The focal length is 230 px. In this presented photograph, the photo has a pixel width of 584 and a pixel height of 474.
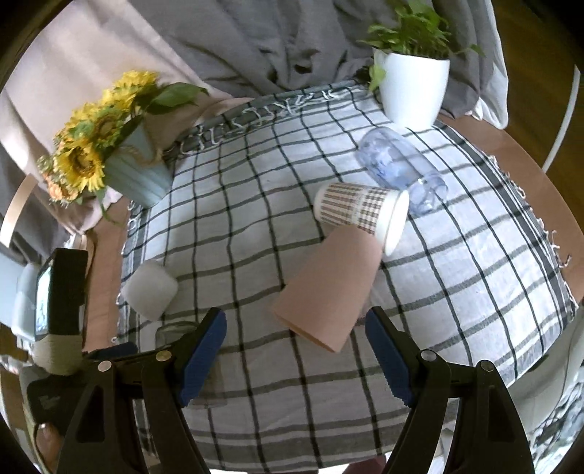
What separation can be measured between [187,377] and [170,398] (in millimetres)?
14

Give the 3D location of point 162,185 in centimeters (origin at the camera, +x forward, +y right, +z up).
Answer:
(39.6, -27.5, 13.6)

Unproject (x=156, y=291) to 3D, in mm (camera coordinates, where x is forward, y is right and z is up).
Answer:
(243, -176, -52)

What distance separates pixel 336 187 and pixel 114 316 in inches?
16.94

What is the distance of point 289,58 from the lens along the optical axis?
1.132ft

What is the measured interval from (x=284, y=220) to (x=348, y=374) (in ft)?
0.675

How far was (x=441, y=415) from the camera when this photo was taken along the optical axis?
4.1 centimetres

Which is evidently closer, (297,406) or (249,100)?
(297,406)

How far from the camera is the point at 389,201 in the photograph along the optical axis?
7.81 inches

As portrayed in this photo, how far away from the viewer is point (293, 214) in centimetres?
30.2

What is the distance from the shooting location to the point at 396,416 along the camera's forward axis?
0.160 meters

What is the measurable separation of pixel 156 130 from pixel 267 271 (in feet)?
1.373

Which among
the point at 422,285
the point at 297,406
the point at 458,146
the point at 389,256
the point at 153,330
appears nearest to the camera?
the point at 297,406

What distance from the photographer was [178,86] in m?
0.303

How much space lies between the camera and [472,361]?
0.527 feet

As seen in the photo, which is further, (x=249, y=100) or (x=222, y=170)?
(x=249, y=100)

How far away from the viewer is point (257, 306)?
0.253m
